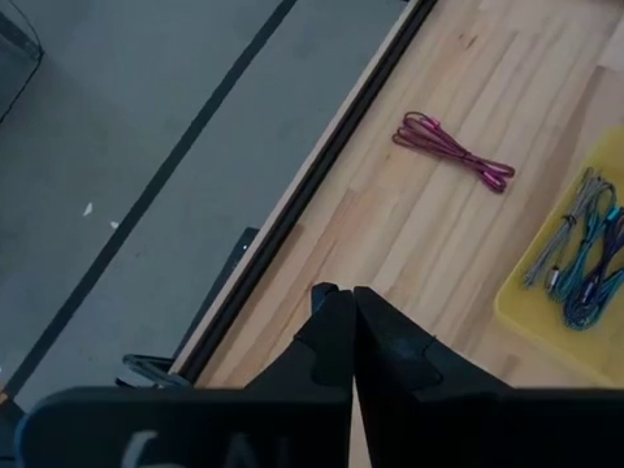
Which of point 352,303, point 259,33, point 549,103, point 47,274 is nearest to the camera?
point 352,303

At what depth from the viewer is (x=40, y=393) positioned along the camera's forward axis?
1.55 m

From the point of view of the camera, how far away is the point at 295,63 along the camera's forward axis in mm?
1766

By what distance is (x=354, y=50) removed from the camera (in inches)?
67.32

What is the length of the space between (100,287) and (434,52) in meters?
1.50

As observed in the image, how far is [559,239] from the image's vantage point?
0.47 meters

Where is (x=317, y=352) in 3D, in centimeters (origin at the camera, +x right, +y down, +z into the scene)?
(0.1, 2.0, 6.9)

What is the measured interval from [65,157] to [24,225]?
34.9 centimetres

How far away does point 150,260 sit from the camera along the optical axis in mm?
1617

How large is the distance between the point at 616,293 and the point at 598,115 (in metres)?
0.23

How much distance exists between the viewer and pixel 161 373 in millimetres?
517

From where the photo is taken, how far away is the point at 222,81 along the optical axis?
6.030 feet

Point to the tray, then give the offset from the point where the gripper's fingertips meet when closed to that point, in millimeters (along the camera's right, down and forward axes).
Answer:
(597, 247), offset (310, -5, 356)

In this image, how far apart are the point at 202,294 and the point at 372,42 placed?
1194mm

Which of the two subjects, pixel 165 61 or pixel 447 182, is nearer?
pixel 447 182

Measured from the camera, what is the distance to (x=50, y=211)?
6.038ft

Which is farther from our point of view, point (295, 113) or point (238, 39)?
point (238, 39)

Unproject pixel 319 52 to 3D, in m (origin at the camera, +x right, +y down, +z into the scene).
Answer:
(0.030, -0.754, 1.752)
